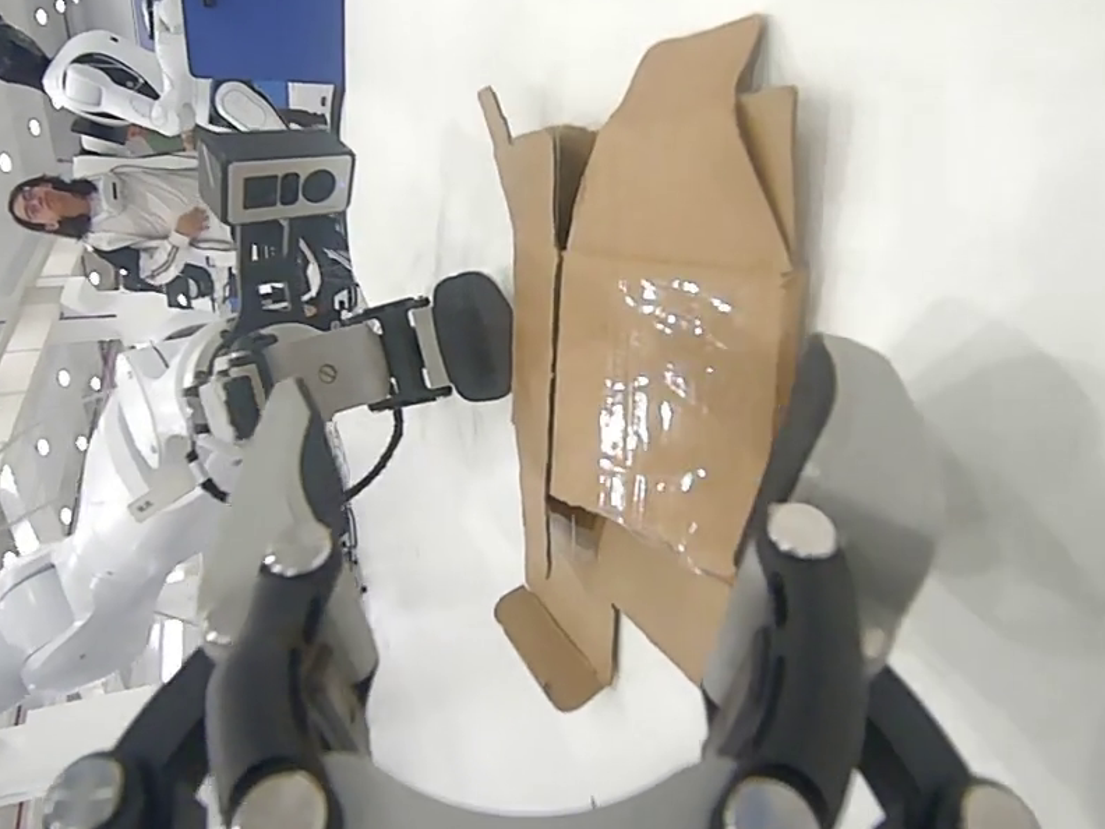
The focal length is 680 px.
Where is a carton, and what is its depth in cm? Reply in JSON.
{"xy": [657, 253], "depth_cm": 16.8}
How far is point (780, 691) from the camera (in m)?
0.067
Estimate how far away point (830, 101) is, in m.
0.134
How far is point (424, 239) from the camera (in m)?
0.402
